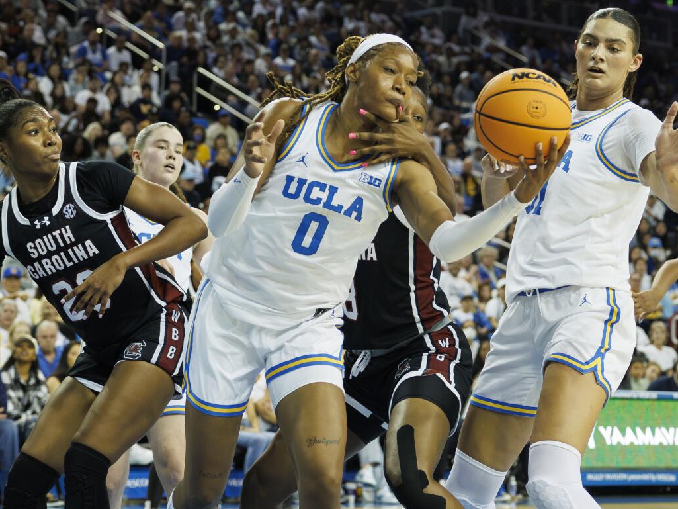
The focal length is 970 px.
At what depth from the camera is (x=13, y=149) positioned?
175 inches

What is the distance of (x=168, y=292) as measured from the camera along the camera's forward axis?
4803 millimetres

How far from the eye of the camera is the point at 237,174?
155 inches

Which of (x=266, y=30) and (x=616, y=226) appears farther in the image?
(x=266, y=30)

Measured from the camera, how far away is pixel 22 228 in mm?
4419

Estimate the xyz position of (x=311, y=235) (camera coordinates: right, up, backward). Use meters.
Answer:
(-0.11, 0.08, -3.99)

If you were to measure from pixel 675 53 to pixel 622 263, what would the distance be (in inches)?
943

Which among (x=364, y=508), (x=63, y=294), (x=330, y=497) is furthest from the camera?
(x=364, y=508)

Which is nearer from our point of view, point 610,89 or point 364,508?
point 610,89

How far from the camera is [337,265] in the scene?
4059 mm

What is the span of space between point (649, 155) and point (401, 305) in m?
1.27

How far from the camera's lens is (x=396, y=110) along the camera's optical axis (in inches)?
159

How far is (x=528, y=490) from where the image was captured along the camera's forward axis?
3.87 m

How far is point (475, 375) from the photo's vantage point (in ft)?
35.2

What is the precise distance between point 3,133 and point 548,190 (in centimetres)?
247

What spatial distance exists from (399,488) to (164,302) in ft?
5.04

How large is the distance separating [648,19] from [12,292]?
861 inches

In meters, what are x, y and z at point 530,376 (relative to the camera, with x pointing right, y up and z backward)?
(0.84, -0.54, -4.29)

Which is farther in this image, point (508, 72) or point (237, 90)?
point (237, 90)

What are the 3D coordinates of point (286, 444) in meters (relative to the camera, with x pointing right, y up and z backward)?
(-0.21, -0.76, -3.88)

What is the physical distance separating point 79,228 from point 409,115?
1578 millimetres

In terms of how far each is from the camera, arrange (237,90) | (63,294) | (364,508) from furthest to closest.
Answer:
(237,90) → (364,508) → (63,294)

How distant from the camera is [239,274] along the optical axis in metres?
4.08
